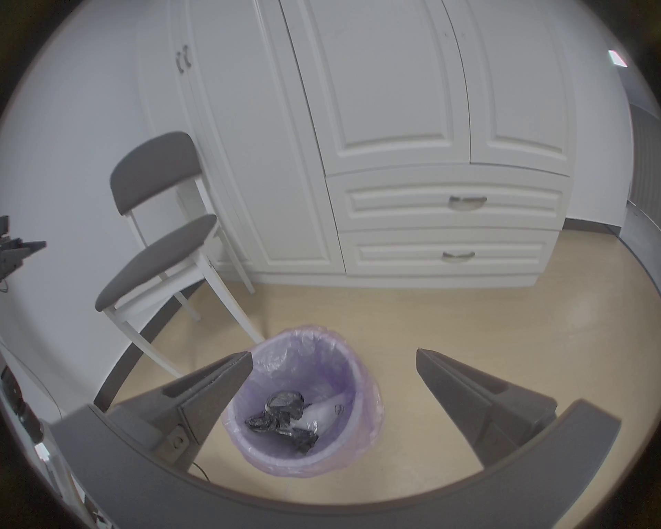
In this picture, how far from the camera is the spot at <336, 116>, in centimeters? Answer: 37.2 centimeters
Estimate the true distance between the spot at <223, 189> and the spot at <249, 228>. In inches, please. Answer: 7.3 inches
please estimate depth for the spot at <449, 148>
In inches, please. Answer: 13.6 inches
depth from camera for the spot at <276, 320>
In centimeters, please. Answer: 67.7 centimeters
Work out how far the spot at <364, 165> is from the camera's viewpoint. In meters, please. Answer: 0.434 meters
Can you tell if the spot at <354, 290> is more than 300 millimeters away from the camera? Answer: yes
